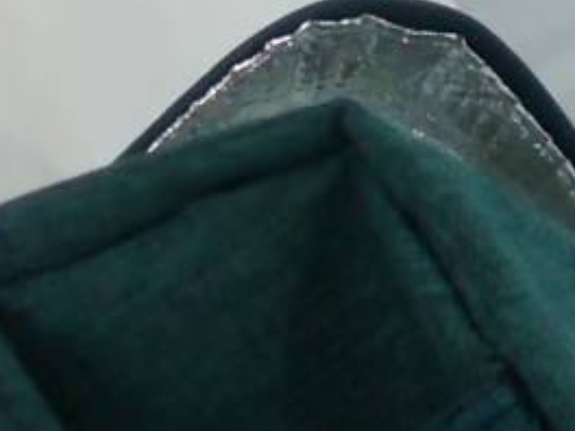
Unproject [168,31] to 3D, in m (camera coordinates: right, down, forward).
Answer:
(-0.047, -0.074, 0.545)

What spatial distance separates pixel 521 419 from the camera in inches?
5.49

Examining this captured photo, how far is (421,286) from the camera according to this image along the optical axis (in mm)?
147

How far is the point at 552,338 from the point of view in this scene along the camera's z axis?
0.468ft

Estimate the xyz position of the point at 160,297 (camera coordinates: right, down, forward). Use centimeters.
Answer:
(-1.5, 1.0, 15.8)

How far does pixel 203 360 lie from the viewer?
0.159m

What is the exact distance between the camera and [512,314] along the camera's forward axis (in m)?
0.143

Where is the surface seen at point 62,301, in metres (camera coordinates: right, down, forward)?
(-0.027, 0.010, 0.159)

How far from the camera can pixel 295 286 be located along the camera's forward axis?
0.515 feet

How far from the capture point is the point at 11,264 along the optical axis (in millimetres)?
159

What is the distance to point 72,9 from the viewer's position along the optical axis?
0.490 meters

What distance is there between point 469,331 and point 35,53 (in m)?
0.337

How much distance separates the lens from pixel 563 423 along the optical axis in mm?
139
